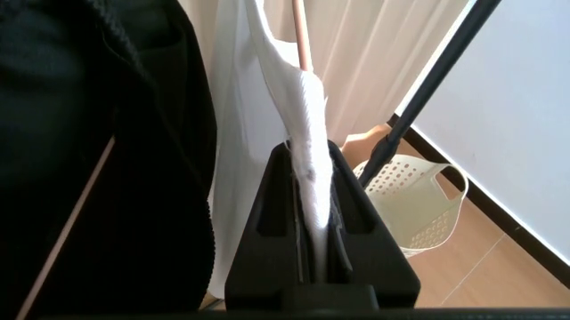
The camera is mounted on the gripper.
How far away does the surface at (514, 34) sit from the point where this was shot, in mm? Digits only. 1010
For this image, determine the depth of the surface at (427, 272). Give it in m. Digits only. 1.164
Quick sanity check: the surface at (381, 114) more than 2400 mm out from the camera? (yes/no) no
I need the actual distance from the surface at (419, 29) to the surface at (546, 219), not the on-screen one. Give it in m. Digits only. 0.914
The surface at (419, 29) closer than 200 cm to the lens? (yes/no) yes
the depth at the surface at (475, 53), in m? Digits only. 1.137
